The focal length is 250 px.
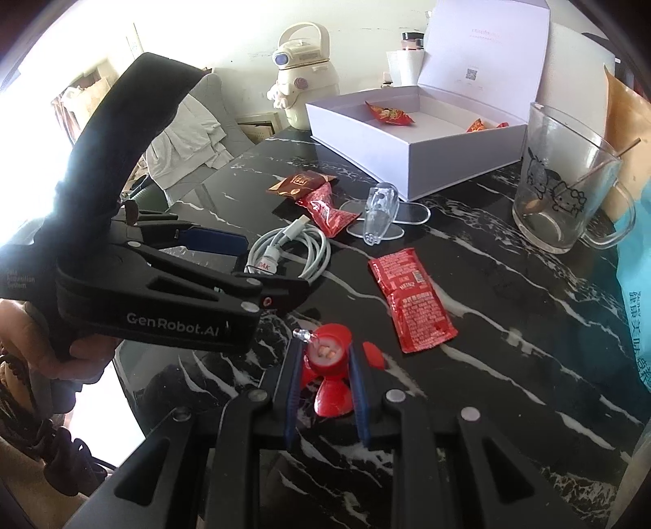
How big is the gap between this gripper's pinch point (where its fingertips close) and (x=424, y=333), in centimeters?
5.8

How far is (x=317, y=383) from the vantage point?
127mm

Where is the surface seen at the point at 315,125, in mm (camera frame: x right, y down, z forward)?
(-11, -219, 301)

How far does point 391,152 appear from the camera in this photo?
0.623 feet

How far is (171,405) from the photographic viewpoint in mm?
135

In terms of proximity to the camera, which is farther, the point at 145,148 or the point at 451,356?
the point at 451,356

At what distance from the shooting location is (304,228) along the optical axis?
195 mm

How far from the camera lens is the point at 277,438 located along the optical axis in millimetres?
62

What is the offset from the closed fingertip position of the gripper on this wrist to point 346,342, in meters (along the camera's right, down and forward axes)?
(0.009, -0.007, -0.012)

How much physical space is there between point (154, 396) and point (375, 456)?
0.512ft

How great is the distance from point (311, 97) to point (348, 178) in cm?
17.7

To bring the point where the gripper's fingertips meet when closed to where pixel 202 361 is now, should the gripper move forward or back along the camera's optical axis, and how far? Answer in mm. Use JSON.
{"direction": "forward", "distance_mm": 23}

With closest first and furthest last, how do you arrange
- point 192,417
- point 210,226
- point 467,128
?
point 192,417
point 210,226
point 467,128

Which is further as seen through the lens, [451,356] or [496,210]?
[496,210]

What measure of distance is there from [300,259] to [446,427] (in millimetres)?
154

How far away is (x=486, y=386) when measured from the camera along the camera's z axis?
0.11m

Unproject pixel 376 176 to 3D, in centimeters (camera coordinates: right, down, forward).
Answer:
(5.4, -10.7, 23.5)

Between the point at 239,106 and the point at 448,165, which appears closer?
the point at 448,165

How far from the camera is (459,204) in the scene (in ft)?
0.65

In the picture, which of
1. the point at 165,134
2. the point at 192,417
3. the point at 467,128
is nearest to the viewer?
the point at 192,417

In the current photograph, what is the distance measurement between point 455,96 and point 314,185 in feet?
0.96

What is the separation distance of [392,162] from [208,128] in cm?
87.4

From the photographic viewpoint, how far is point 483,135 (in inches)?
7.05

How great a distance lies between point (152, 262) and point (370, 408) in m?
0.10

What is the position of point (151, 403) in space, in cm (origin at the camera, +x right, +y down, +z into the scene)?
(-12.8, 9.0, 13.6)

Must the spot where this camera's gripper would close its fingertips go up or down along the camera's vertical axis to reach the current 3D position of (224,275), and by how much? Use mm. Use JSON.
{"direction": "up", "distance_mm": 40}

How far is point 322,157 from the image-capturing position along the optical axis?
28.9 centimetres
